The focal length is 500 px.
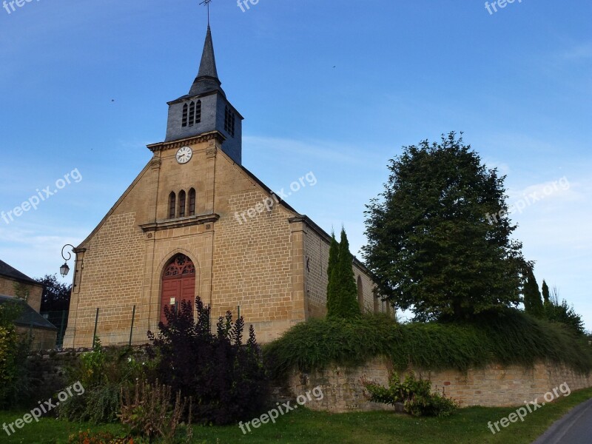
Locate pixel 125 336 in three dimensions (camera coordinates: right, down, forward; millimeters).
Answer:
(-6965, 4668, 20266)

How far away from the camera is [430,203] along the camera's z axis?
17438 millimetres

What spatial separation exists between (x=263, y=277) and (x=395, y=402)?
295 inches

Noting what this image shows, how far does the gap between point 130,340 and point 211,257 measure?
15.5 feet

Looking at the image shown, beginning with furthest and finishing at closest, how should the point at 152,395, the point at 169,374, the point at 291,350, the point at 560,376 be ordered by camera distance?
the point at 560,376, the point at 291,350, the point at 169,374, the point at 152,395

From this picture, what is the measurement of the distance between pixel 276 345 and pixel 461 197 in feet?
27.8

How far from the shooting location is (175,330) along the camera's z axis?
12656 millimetres

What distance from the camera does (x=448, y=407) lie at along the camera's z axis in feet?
43.1

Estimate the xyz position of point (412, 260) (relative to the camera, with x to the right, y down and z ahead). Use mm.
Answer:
(3974, 1299, 16922)

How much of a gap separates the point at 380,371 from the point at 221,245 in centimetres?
869

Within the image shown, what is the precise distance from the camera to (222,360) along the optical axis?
12047 millimetres

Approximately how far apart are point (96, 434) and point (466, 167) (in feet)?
49.3

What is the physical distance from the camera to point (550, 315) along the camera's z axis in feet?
101

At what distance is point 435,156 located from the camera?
61.7 ft

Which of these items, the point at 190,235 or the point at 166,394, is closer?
the point at 166,394

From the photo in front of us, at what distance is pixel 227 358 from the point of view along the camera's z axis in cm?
1234

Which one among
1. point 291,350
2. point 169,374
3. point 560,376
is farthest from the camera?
point 560,376

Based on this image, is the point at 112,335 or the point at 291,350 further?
the point at 112,335

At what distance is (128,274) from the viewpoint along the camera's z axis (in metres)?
21.7

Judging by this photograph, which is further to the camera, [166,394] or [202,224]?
[202,224]

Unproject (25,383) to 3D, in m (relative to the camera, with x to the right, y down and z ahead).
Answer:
(-7.93, 4.74, 14.55)

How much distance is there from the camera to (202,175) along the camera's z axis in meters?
22.1

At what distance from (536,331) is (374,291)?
5543 millimetres
